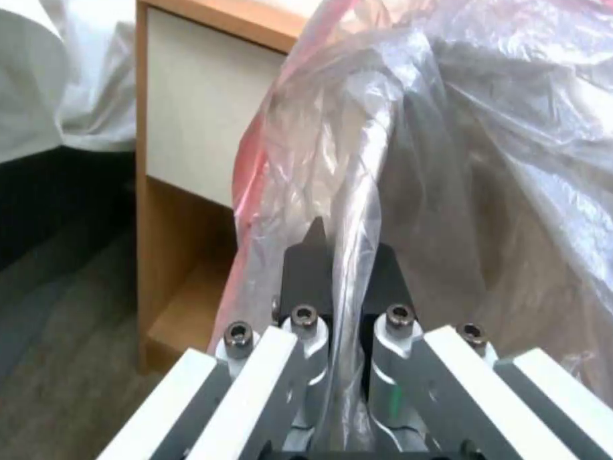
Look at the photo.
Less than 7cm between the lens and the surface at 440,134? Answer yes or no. no
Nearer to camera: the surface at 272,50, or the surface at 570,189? surface at 570,189
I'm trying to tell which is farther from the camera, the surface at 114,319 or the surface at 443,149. surface at 114,319
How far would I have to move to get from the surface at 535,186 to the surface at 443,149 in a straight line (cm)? 3.9
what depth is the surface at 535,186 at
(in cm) 13.9
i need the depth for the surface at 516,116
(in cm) 13.3
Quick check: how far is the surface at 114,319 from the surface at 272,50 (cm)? 48.5
